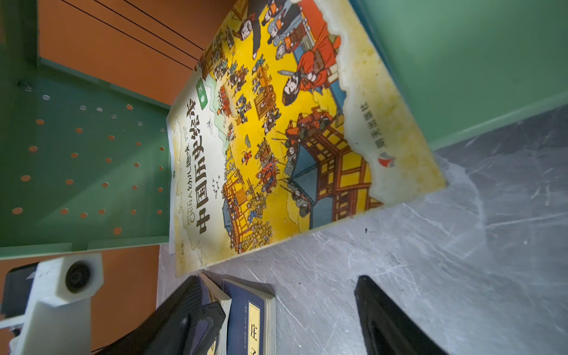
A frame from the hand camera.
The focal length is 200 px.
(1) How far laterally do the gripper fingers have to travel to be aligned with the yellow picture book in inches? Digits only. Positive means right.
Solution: 0.4
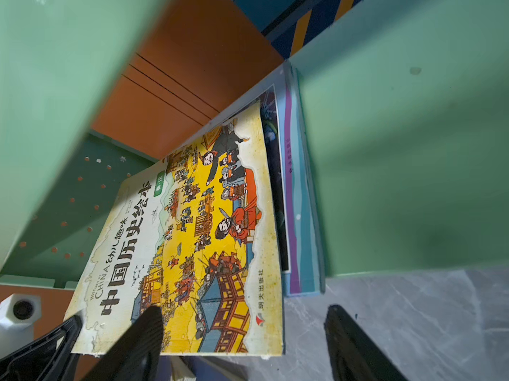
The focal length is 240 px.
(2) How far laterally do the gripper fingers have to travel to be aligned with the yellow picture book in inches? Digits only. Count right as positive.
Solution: -2.1
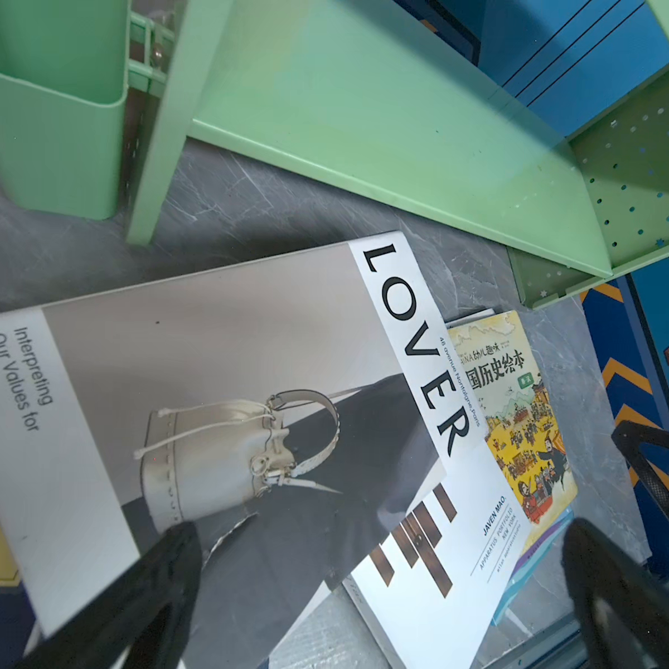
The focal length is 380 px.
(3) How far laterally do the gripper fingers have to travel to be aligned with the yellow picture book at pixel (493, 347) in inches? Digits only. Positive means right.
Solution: 5.2
